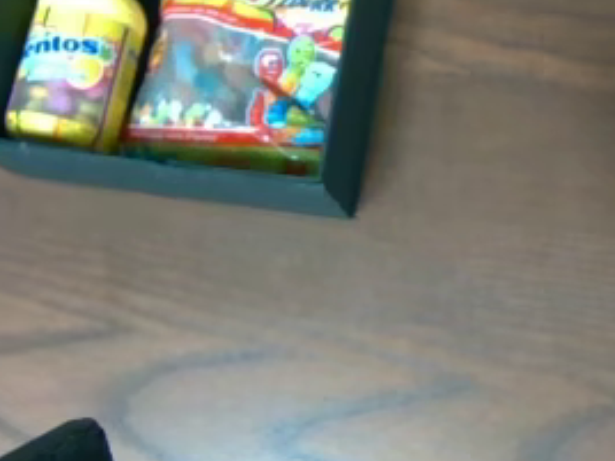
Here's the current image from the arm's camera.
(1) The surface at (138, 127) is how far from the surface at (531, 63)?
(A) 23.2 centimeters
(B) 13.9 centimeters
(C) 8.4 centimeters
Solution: A
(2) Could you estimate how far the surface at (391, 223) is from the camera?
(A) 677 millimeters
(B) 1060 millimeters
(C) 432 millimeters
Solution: C
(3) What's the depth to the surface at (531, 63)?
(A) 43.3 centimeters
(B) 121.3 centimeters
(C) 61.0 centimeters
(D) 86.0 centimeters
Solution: A
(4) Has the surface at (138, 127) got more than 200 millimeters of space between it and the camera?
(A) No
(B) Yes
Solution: B
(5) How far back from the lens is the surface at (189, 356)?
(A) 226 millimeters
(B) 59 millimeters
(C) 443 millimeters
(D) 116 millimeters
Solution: C
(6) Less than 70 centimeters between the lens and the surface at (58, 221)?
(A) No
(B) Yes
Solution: B
